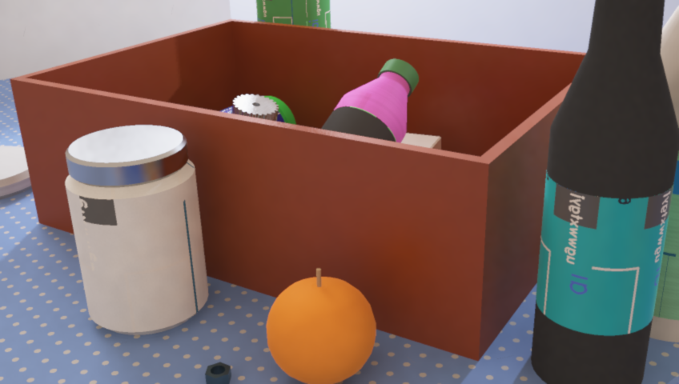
### Estimate the distance from the camera to the jar at (137, 228). Measure in centimetres. Just the number.
43.4

### Is the nut at (218, 374) further back in the scene than the gear at (255, 107)?
no

### ok so pixel (468, 74) and pixel (379, 167), which one is further away from the camera in this shot
pixel (468, 74)

### If you measured from the camera, would pixel (270, 377) or pixel (612, 86) be closer?
pixel (612, 86)

### Pixel (345, 127) nearer to the lens than pixel (270, 129)?
no

### what depth is pixel (173, 243) at
Measure in centimetres. Just the number.
44.9

